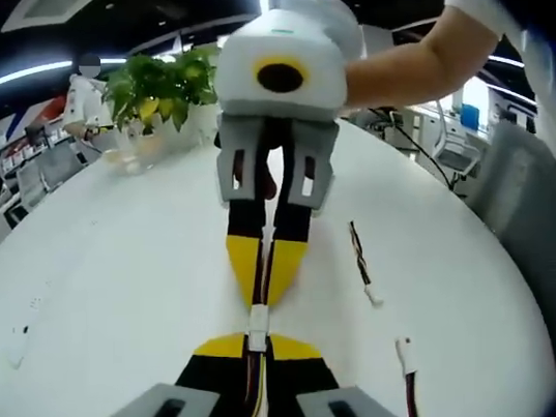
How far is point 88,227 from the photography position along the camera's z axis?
0.256m

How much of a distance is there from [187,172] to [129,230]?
18.4cm

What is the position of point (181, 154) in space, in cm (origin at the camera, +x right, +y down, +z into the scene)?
(-24.7, -14.6, 52.1)

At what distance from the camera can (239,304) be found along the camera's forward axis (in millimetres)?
145

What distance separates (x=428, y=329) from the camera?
11.1 cm

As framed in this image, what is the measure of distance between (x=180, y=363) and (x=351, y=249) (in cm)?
16.7

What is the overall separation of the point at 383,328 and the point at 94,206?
19.19 inches

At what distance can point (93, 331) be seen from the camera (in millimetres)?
111

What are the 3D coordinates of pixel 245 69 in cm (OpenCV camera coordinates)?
(-1.5, -7.2, 9.6)

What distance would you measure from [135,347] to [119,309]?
0.044 m

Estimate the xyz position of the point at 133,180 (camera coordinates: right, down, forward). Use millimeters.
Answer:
(-317, -71, 406)

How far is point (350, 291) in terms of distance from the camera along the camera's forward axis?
0.494ft

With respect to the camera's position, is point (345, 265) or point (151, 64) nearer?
point (345, 265)

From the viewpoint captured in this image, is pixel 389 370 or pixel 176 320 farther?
pixel 176 320

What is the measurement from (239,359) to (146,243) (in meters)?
0.195

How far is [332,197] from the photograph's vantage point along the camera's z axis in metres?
0.273

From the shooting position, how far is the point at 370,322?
0.411 feet

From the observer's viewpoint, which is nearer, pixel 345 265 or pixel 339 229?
pixel 345 265

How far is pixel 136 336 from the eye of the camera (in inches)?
4.54

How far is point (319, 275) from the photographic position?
0.166 meters

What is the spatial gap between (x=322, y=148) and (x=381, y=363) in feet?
0.477

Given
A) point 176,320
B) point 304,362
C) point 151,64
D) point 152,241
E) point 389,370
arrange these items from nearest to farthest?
1. point 304,362
2. point 389,370
3. point 176,320
4. point 152,241
5. point 151,64

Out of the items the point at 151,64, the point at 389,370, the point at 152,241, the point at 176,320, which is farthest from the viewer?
the point at 151,64
